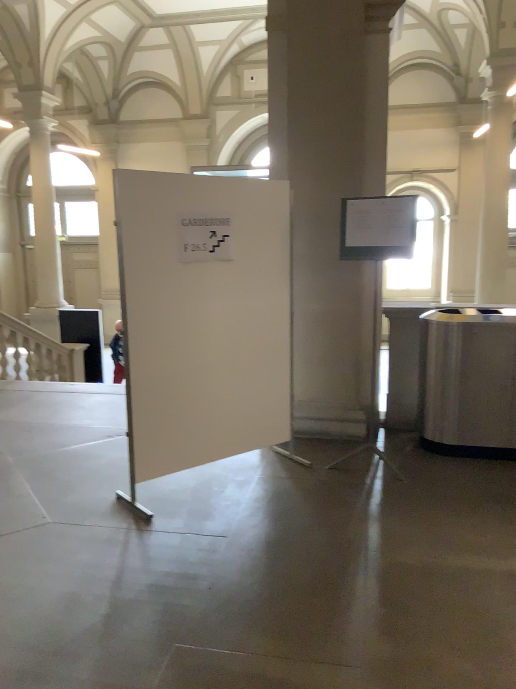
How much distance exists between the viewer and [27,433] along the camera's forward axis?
15.3 ft

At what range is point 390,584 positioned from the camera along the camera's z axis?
2590 mm

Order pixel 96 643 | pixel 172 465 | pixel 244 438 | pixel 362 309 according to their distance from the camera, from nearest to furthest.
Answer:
pixel 96 643, pixel 172 465, pixel 244 438, pixel 362 309

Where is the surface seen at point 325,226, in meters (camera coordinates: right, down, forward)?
(0.50, -0.88, 4.34)

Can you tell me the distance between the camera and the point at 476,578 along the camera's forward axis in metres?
2.63

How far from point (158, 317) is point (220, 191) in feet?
2.84

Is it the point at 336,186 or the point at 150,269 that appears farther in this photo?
the point at 336,186

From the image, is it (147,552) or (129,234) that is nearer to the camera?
(147,552)

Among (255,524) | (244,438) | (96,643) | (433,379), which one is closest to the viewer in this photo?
(96,643)

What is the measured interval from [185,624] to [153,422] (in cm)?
131

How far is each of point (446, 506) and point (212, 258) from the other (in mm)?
2021

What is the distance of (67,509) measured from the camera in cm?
337

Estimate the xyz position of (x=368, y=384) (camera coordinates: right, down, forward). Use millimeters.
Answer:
(858, 333, 4512)

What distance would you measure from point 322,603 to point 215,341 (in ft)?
5.60

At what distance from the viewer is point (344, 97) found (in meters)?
4.20

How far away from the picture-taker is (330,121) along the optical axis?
4.22 meters

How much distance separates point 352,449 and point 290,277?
1394mm

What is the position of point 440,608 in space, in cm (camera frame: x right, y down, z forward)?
(76, 112, 242)

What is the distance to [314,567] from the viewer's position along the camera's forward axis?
2.73 metres

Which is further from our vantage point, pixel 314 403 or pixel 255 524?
pixel 314 403

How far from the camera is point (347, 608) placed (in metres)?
2.42

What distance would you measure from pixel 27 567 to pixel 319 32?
3.91 meters

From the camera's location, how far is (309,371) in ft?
15.0
